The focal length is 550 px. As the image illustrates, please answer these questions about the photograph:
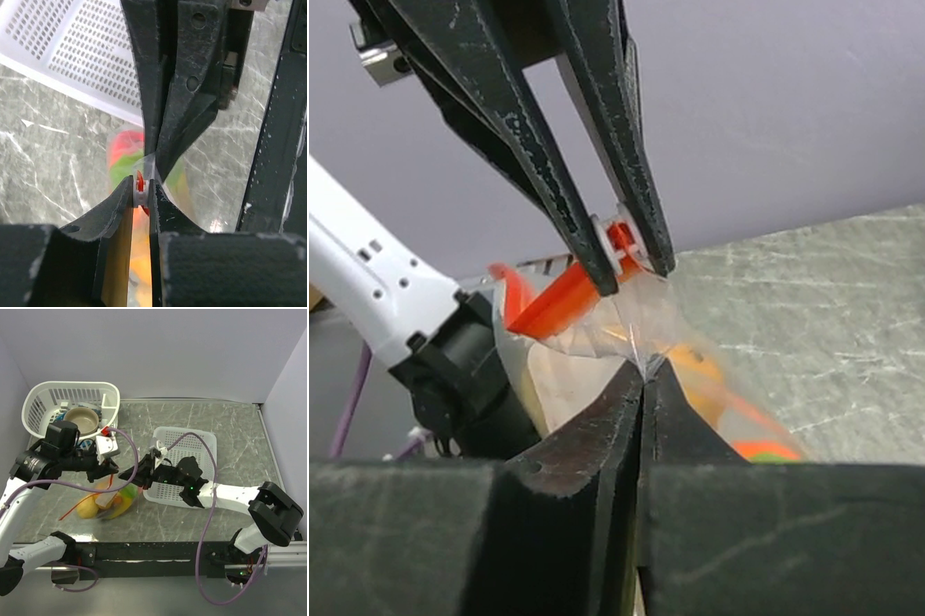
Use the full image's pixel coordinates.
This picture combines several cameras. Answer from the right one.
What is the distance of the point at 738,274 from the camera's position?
1.955 ft

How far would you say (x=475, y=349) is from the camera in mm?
397

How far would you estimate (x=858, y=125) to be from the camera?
23.11 inches

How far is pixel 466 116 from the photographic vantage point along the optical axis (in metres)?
0.155

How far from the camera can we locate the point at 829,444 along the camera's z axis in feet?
1.323

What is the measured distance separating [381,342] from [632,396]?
0.316 metres

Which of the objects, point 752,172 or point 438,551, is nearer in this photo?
point 438,551

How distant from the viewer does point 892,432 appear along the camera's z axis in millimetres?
394

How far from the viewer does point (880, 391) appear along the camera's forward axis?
0.426 meters

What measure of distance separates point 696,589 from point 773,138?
63.4 cm

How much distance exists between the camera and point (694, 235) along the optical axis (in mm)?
685

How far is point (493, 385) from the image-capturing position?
1.328 feet

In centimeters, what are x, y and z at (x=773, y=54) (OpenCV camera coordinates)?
(16.3, -26.5, 55.0)

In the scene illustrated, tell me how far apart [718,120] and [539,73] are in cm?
19.8

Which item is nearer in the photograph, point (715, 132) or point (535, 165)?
point (535, 165)

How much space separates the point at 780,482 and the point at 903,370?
0.464 m

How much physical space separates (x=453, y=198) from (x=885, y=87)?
0.515 metres

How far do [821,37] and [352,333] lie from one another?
64.2cm

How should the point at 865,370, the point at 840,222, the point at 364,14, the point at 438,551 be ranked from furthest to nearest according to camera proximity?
1. the point at 840,222
2. the point at 865,370
3. the point at 364,14
4. the point at 438,551

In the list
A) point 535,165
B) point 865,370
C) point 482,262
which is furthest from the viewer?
point 482,262

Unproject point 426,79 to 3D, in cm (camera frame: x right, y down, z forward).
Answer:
(-5.2, -6.3, 15.3)

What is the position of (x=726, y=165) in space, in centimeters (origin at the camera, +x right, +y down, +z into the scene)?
(12.8, -16.7, 62.5)

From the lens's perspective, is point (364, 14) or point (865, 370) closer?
point (364, 14)
